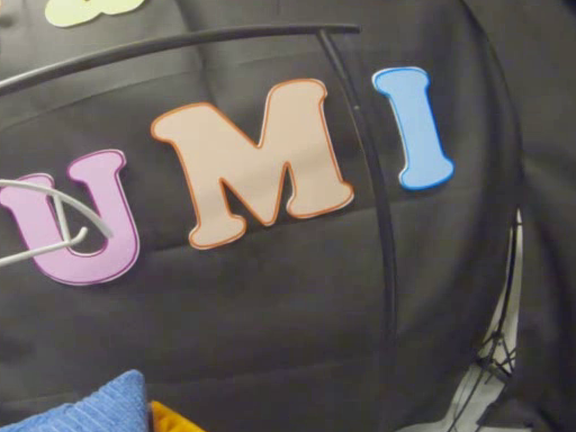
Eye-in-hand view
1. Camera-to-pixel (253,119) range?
688 millimeters
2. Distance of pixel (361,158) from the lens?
755 millimeters
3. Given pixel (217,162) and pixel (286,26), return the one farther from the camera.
Pixel (217,162)
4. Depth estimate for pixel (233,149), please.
681 millimeters
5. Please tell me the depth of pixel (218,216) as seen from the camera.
704 millimeters
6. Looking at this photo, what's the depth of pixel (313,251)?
764 millimeters
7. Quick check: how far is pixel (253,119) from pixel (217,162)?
122 millimeters
